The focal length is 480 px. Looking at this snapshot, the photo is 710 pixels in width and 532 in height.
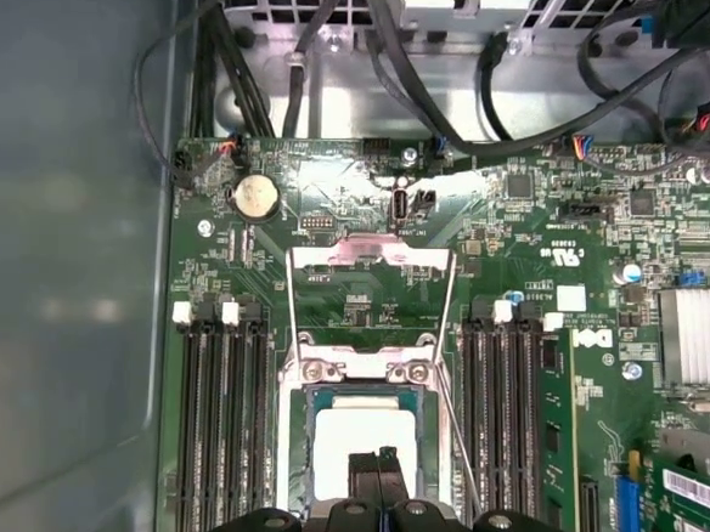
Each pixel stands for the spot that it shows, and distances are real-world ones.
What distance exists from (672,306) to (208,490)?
220 mm

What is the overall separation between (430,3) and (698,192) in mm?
166

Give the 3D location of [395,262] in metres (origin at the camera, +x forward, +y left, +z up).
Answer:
(0.219, -0.018, 0.001)

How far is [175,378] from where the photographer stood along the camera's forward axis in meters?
0.212

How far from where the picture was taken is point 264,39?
254 millimetres

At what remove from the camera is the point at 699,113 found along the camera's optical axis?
0.755ft

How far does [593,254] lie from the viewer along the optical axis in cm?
22.5

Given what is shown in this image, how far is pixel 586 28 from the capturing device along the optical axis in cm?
24.7

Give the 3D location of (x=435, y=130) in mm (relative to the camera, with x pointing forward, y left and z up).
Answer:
(200, -33, 56)

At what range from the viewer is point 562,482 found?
7.35 inches

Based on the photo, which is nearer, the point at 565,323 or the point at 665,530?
the point at 665,530

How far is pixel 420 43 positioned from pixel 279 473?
0.223 meters

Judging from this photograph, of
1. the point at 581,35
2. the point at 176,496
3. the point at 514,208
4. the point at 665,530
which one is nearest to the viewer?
the point at 665,530

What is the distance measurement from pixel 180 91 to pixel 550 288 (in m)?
0.202

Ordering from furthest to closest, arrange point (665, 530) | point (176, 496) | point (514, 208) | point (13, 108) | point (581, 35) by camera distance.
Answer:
point (581, 35) → point (514, 208) → point (176, 496) → point (665, 530) → point (13, 108)

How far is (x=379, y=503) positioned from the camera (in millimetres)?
117

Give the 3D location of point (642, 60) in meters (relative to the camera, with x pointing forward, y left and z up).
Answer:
(0.256, -0.151, 0.108)

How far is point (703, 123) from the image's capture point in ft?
0.749

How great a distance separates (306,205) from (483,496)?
5.94 inches

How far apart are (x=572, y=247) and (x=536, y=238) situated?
1.7 cm

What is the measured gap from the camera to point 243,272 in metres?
0.221

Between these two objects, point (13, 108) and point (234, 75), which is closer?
point (13, 108)

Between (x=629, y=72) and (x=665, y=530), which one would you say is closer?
(x=665, y=530)
